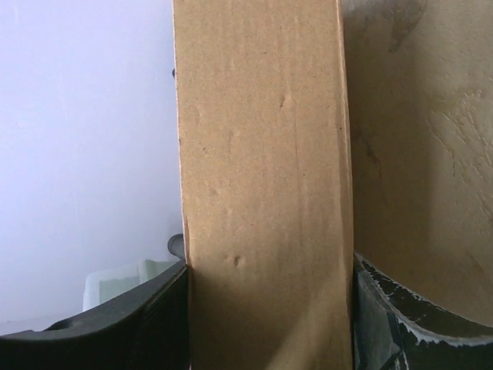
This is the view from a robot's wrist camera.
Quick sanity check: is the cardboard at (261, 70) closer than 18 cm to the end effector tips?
Yes.
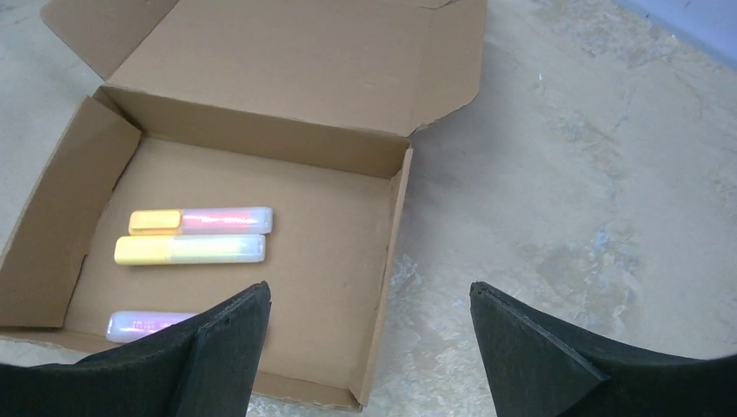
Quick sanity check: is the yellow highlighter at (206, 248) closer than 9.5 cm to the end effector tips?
No.
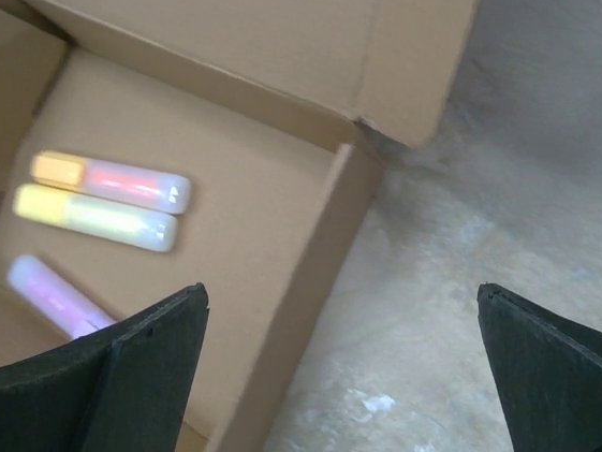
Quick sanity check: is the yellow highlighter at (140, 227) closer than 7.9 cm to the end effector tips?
No.
